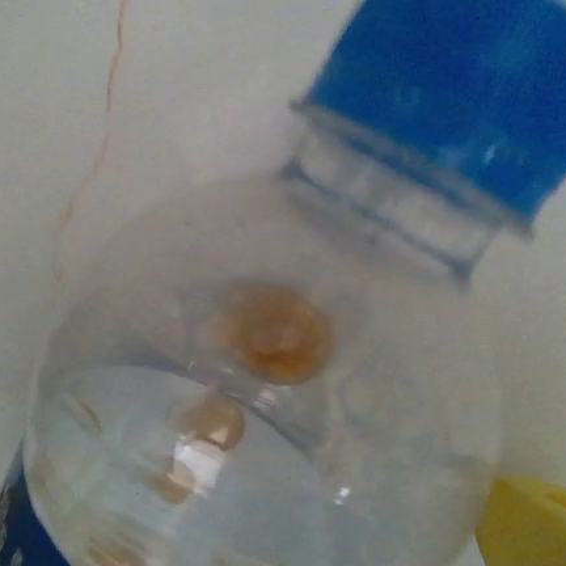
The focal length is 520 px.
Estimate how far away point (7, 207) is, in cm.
11.4
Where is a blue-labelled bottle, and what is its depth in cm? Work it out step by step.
Pixel: (208, 353)
Edges: (98, 256), (498, 409)
Span in pixels = sqrt((498 - 98)**2 + (409 - 256)**2) = 428 px
Real span ~ 8.6 cm
Distance from the camera = focal length * real span / span in pixels = 520 * 8.6 / 428 = 10.4 cm
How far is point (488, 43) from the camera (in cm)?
8.0
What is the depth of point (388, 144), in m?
0.09
